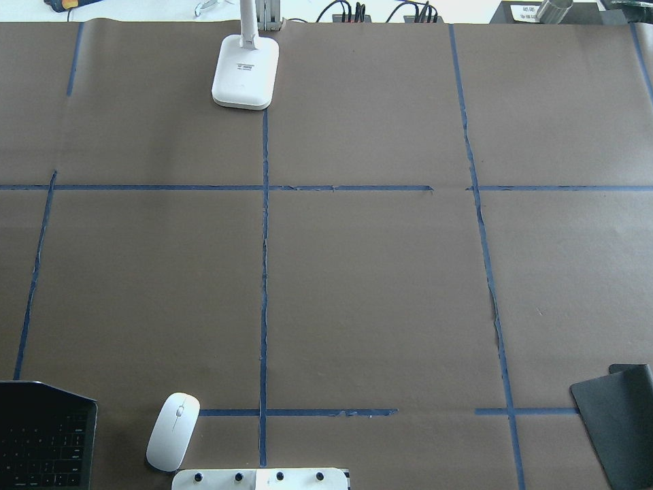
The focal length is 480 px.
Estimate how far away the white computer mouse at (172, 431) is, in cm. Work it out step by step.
True size ~ 5.7 cm
Endpoints: (155, 425), (190, 437)
Size in pixels = sqrt((190 - 155)**2 + (437 - 425)**2) = 37 px
Distance = focal length * true size / size in pixels = 480 * 5.7 / 37 = 73.9 cm
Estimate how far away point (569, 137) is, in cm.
93.9
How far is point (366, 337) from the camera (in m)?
0.796
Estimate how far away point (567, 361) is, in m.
0.790
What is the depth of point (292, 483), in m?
0.705
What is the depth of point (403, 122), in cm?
94.8
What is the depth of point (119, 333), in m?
0.797
